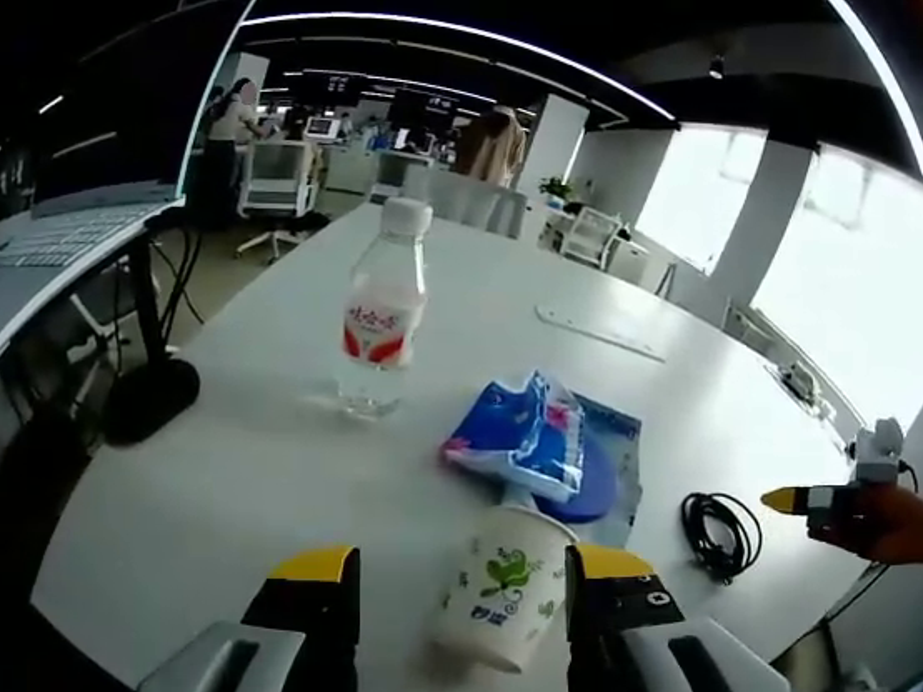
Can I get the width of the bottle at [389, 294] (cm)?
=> approx. 5.1 centimeters
